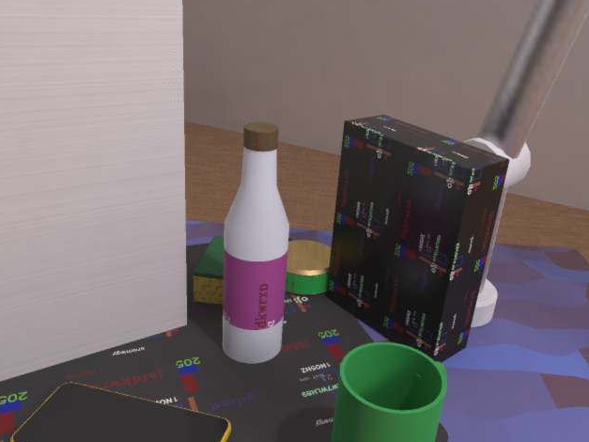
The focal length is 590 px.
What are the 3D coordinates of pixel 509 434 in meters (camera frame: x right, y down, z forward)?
(0.192, 0.191, 0.514)

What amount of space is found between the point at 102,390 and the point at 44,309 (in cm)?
8.9

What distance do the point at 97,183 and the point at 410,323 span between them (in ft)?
1.077

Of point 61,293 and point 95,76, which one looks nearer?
point 95,76

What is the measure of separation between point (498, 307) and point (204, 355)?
1.165ft

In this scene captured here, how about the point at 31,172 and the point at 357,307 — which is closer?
the point at 31,172

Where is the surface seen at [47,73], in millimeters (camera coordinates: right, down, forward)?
(-188, -112, 464)

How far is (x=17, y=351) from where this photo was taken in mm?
542

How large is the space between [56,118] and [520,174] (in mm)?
447

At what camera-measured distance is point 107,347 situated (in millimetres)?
593

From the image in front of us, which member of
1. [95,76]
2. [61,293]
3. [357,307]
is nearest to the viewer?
[95,76]

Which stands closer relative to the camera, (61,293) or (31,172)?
(31,172)

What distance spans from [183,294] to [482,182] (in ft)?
1.046

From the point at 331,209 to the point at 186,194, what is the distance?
0.706m

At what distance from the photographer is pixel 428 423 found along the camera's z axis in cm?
38.5

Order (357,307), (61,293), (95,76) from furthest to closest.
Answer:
1. (357,307)
2. (61,293)
3. (95,76)

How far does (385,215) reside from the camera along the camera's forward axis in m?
0.591

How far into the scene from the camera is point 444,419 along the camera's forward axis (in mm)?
528

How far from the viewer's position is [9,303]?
52.1 cm

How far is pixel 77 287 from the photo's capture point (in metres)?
0.549

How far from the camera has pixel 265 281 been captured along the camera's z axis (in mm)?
546

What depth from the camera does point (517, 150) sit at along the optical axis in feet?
1.908

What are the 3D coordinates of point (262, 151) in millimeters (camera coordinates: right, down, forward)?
(-27, -59, 507)
